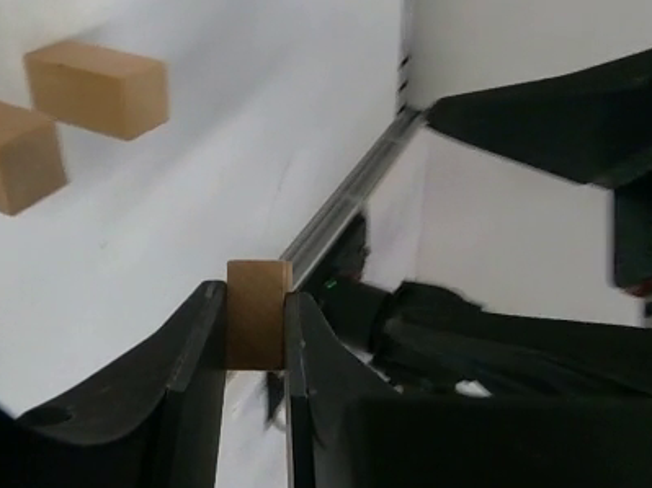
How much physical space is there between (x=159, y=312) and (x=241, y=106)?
0.13 m

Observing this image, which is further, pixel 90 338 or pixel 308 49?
pixel 308 49

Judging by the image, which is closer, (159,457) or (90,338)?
(159,457)

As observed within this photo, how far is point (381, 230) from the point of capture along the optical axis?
0.70 meters

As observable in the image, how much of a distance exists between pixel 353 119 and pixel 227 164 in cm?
20.0

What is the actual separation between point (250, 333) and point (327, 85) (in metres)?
0.38

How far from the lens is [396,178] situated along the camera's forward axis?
697mm

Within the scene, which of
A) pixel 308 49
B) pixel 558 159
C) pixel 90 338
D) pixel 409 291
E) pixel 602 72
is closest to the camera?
pixel 602 72

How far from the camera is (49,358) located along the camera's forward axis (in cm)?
29.5

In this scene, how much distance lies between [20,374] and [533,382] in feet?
0.72

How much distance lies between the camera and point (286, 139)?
0.46 m

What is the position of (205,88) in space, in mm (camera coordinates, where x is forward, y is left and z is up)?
(346, 66, 85)

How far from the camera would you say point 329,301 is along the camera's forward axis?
1.863 ft

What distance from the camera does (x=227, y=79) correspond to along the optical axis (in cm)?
36.4

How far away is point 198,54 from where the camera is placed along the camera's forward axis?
33.2 cm

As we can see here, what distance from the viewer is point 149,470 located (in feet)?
0.21

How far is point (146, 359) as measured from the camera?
0.10m

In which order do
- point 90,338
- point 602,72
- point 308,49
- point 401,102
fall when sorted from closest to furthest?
point 602,72 → point 90,338 → point 308,49 → point 401,102

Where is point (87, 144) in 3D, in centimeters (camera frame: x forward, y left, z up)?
(27.7, 10.6, 4.4)

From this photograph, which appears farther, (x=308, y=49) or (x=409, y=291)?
(x=409, y=291)

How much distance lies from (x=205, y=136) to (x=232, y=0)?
7.6cm

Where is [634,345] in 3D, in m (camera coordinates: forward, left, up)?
(0.158, -0.073, -0.024)

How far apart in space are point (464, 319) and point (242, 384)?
0.34 m
